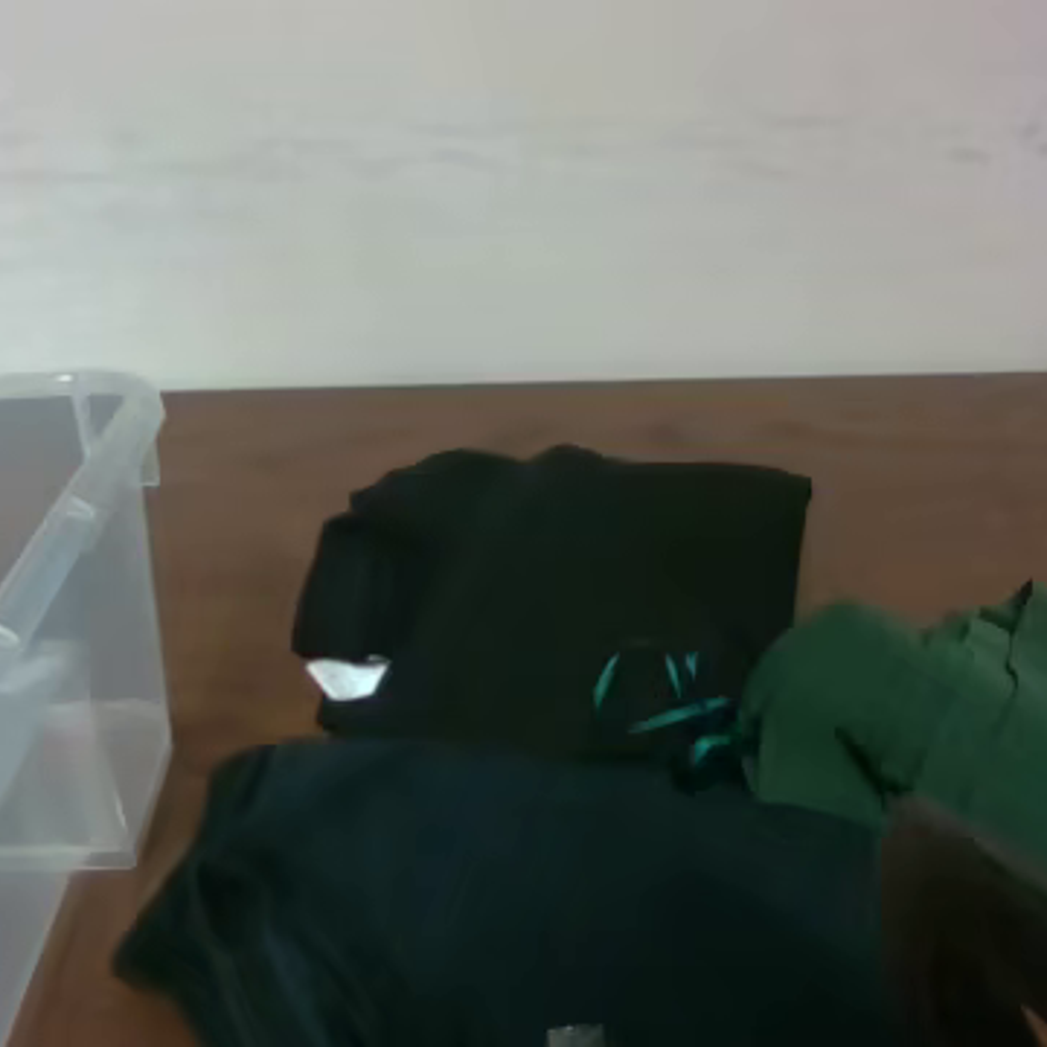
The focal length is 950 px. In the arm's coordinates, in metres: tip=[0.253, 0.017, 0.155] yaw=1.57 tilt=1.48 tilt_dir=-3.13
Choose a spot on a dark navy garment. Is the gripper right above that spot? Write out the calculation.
Dark navy garment: at (533, 871)
Spot straight below the gripper: below the image
Gap right in the image ≈ 0.020 m
Gap up in the image ≈ 0.103 m
Image right, in the arm's axes = (cos(yaw), sin(yaw)) = (cos(1.57), sin(1.57)) = (0.001, 1.000)
Image up, in the arm's axes = (-sin(yaw), cos(yaw)) = (-1.000, 0.001)
Move = gap right * image right + gap up * image up = 0.020 * (0.001, 1.000) + 0.103 * (-1.000, 0.001) = (-0.103, 0.020) m
New position = tip + move = (0.253, 0.017) + (-0.103, 0.020) = (0.150, 0.037) m
Distance to move = sqrt((-0.103)^2 + 0.020^2) = 0.105 m
Lined up (within 0.02 m)? 0.105 >= 0.02, so no
